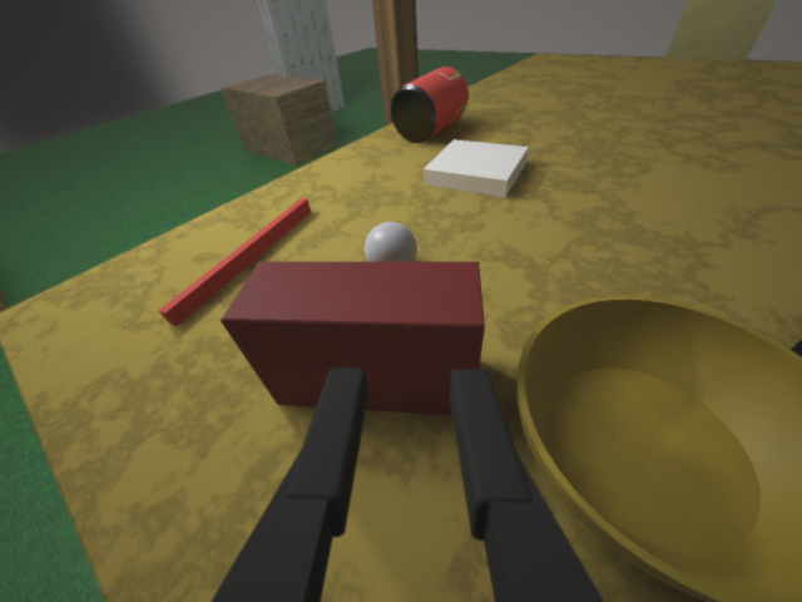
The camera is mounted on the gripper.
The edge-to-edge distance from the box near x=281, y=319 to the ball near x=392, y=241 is 6.6 cm.
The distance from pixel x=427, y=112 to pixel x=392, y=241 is 28.8 cm.
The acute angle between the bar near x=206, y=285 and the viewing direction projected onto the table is 29°.
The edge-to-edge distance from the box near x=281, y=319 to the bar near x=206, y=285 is 10.7 cm.
